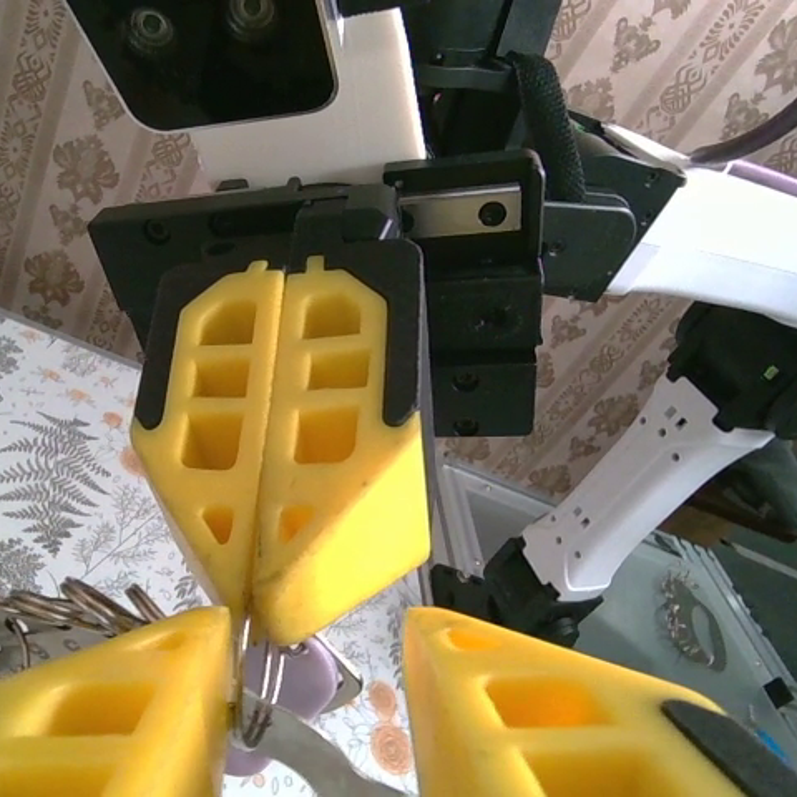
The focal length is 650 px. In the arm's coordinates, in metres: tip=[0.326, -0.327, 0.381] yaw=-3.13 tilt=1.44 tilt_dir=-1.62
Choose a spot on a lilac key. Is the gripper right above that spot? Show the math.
Lilac key: pixel (311, 676)
Where the gripper would land: (301, 661)
Gap right in the picture: about 0.007 m
Gap up in the picture: about 0.007 m, after correcting for the viewing angle (in raw pixels, the point is below the landing spot)
Picture right, in the arm's axes = (cos(yaw), sin(yaw)) = (cos(-3.13), sin(-3.13)) = (-1.000, -0.012)
Picture up, in the arm's axes = (-sin(yaw), cos(yaw)) = (0.012, -1.000)
Move = gap right * picture right + gap up * picture up = 0.007 * (-1.000, -0.012) + 0.007 * (0.012, -1.000) = (-0.007, -0.007) m
Goal = tip + move = (0.326, -0.327) + (-0.007, -0.007) = (0.319, -0.334) m
Length of the move = sqrt((-0.007)^2 + (-0.007)^2) = 0.010 m
Lined up (within 0.02 m)? 0.010 < 0.02, so yes
